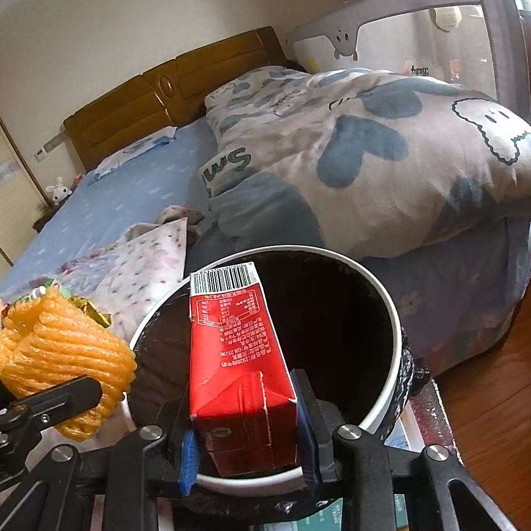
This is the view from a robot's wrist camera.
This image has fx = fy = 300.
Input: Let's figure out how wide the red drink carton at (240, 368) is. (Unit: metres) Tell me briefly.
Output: To grasp the red drink carton at (240, 368), the gripper must open about 0.03 m.
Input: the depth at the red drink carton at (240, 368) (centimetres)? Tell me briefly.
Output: Measured from the camera, the red drink carton at (240, 368) is 9 cm away.
